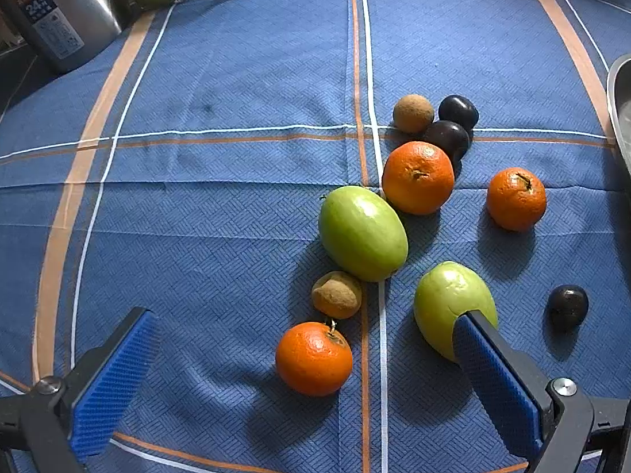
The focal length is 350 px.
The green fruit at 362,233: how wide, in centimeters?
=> 4.9 cm
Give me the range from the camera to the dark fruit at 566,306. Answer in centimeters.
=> 14.6 cm
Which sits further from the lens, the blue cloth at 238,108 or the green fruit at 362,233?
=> the blue cloth
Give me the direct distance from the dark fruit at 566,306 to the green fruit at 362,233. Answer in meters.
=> 0.123 m
